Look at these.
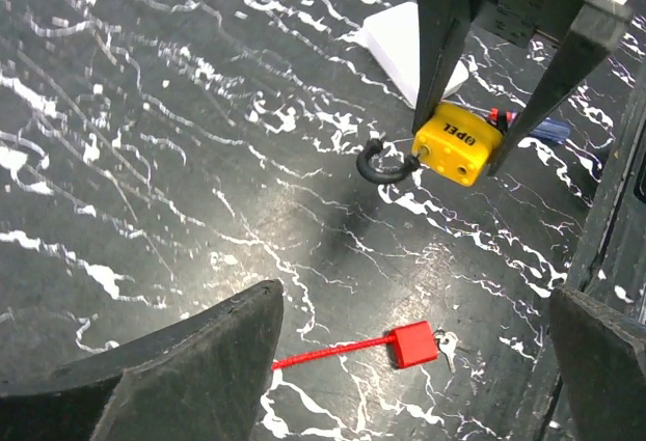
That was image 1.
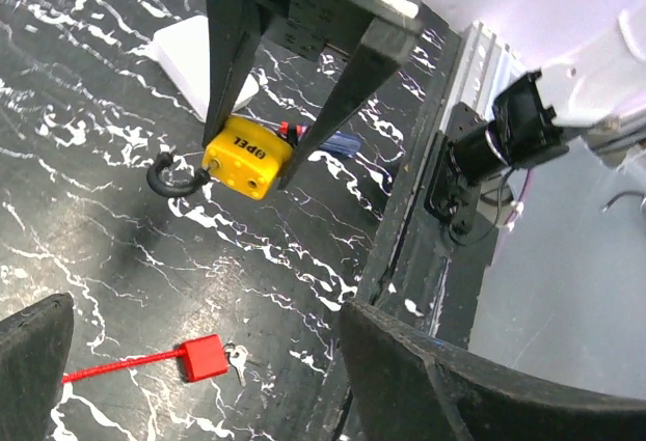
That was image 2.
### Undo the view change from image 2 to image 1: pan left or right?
right

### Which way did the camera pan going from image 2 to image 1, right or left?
left

